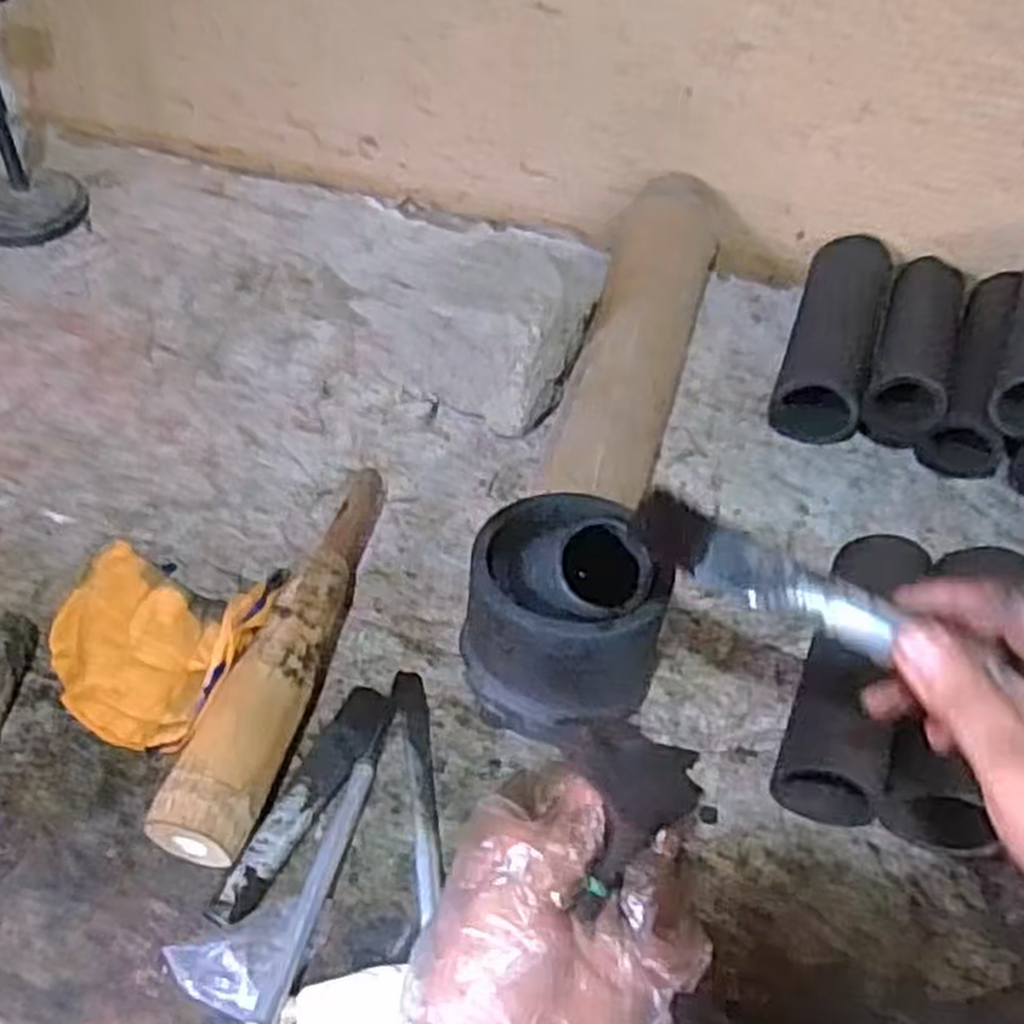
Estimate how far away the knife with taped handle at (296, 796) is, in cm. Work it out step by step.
Endpoints: (382, 693), (213, 921)
Real size ≈ 15.4 cm
Size in pixels = sqrt((382 - 213)^2 + (921 - 693)^2) = 284 px
Focal length ≈ 930 px
Depth = focal length * real size / size in pixels = 930 * 15.4 / 284 = 50.4 cm
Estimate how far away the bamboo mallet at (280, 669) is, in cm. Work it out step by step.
Endpoints: (383, 478), (177, 859)
Real size ≈ 25.6 cm
Size in pixels = sqrt((383 - 177)^2 + (859 - 478)^2) = 433 px
Depth = focal length * real size / size in pixels = 930 * 25.6 / 433 = 55.0 cm
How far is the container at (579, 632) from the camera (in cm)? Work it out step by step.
Endpoints: (555, 493), (555, 742)
Real size ≈ 13.6 cm
Size in pixels = 742 - 493 = 249 px
Depth = focal length * real size / size in pixels = 930 * 13.6 / 249 = 50.8 cm
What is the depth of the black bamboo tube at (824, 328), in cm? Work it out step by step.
Endpoints: (857, 235), (806, 443)
Real size ≈ 16.1 cm
Size in pixels = sqrt((857 - 806)^2 + (443 - 235)^2) = 214 px
Depth = focal length * real size / size in pixels = 930 * 16.1 / 214 = 70.0 cm
